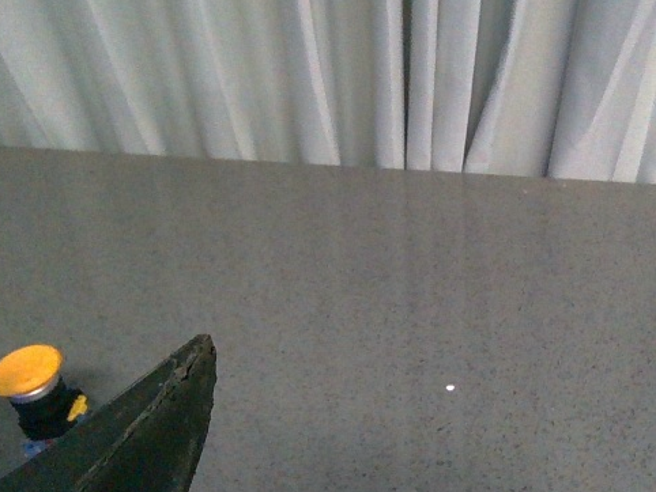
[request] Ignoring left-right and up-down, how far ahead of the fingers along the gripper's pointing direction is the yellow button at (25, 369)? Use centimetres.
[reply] around 15.8 cm
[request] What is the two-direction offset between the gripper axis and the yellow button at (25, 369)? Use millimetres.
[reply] 228 mm to the left; 160 mm down
